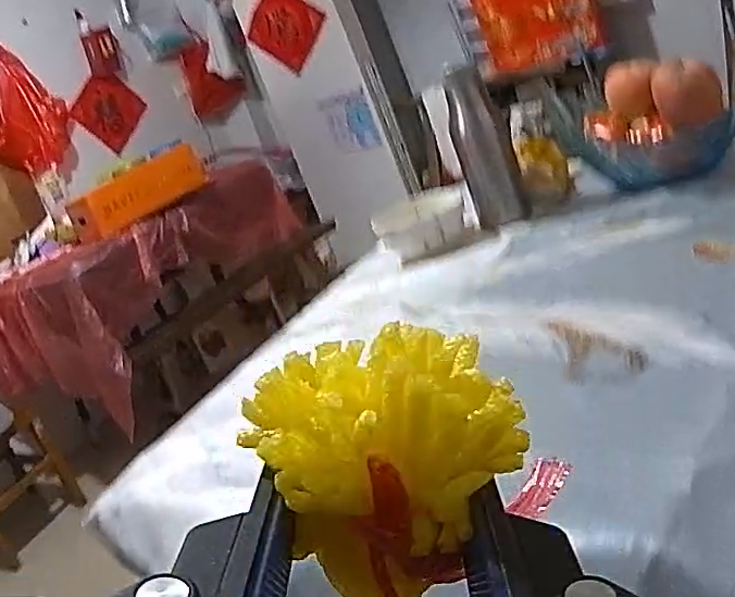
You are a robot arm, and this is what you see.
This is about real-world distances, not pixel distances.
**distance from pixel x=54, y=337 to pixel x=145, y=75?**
1.8 metres

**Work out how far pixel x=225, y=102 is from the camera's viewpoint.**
3.4 metres

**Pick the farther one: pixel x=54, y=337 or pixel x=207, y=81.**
pixel x=207, y=81

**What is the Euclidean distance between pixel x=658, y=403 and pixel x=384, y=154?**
2.7 metres

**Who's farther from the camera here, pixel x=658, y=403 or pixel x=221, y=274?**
pixel x=221, y=274

